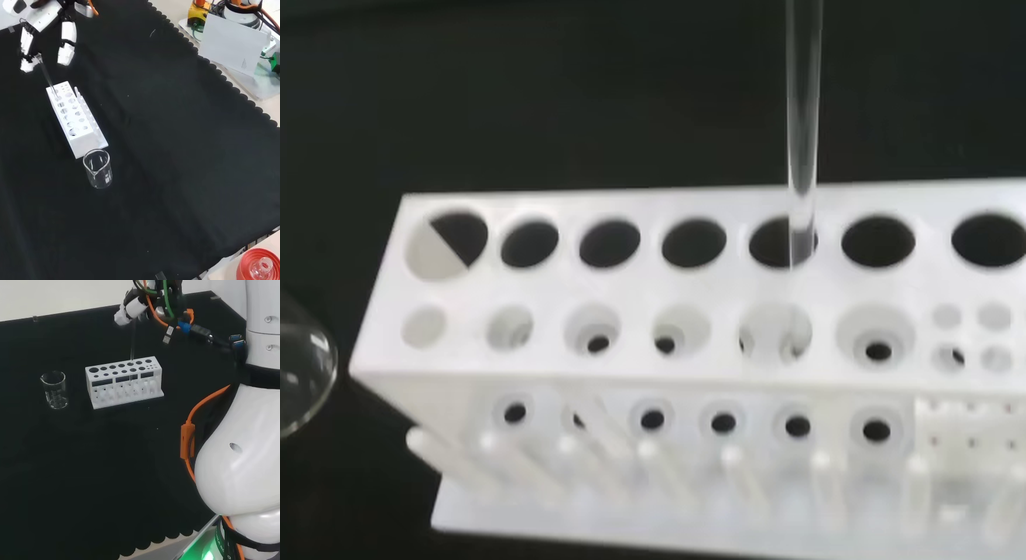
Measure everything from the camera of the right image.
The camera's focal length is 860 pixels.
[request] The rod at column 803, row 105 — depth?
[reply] About 22.1 cm.
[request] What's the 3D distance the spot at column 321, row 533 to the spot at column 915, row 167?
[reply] ~29.1 cm
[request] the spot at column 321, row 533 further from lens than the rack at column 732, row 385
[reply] Yes.
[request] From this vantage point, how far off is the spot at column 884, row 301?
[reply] Close to 25.0 cm.
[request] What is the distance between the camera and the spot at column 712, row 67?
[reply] It's 43.1 cm away.
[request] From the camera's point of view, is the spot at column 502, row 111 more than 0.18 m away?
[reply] Yes.
